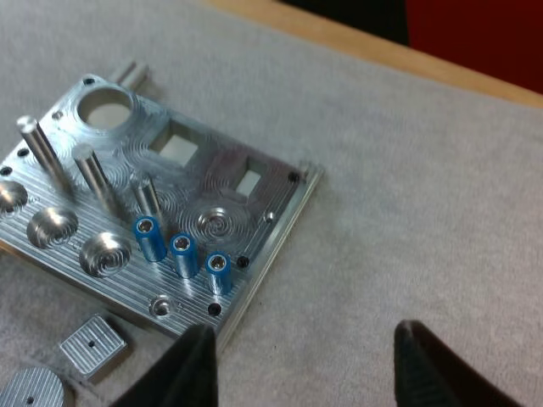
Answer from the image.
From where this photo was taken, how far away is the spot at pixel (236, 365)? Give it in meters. 0.444 m
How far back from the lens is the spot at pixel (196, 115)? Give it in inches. 22.4 in
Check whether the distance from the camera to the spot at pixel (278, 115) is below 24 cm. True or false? false
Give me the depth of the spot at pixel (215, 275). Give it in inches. 14.8 in
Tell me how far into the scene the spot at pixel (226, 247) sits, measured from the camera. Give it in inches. 17.1 in
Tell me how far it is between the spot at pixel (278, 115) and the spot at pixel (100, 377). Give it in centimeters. 32.2 cm
